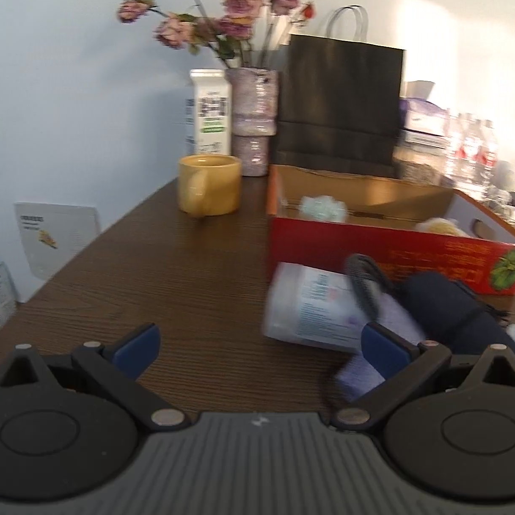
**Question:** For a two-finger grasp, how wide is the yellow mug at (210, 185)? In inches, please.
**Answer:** About 4 inches.

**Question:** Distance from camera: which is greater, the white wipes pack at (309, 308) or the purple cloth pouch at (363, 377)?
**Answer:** The white wipes pack.

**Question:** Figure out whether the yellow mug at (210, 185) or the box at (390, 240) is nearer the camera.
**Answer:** The box.

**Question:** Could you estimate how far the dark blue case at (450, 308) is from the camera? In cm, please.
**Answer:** About 22 centimeters.

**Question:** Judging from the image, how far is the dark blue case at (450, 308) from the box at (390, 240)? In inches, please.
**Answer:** About 4 inches.

